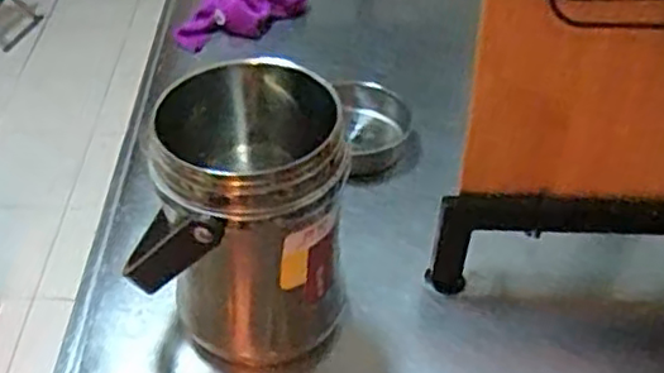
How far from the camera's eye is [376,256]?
0.689 m

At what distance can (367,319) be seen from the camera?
633 mm

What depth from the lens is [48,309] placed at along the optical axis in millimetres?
1842

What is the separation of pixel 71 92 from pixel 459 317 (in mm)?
2188

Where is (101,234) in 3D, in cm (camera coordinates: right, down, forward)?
(-21.9, 4.6, 70.5)

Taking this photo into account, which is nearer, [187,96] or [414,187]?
[187,96]

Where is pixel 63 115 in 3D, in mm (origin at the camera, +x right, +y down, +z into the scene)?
(-889, -237, 2459)

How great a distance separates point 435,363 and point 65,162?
1.905 meters

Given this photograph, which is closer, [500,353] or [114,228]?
[500,353]

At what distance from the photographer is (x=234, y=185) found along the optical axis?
0.468m

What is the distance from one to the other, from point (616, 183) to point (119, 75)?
212.2cm

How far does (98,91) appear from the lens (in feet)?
8.244

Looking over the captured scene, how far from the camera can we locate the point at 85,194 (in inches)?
84.75

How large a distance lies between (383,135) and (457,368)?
312 mm

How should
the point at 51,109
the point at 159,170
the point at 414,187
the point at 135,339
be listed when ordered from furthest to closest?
the point at 51,109
the point at 414,187
the point at 135,339
the point at 159,170

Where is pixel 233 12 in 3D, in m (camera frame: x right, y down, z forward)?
(-0.128, -0.225, 0.982)

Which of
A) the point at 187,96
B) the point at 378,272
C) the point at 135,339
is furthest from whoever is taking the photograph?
the point at 378,272

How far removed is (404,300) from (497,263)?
9.8 centimetres

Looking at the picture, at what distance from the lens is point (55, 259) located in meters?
2.009

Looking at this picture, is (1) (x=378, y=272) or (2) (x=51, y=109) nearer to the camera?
(1) (x=378, y=272)

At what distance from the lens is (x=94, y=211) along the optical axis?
210.6cm

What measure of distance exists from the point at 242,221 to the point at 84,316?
0.776 feet

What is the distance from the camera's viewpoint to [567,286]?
703mm
